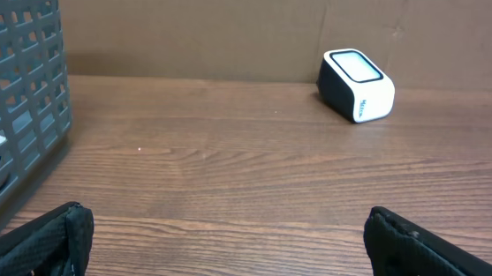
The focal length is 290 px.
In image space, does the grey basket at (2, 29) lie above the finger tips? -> Yep
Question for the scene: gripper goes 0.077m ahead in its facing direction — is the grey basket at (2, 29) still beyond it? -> Yep
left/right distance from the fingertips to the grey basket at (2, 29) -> 7.8in left
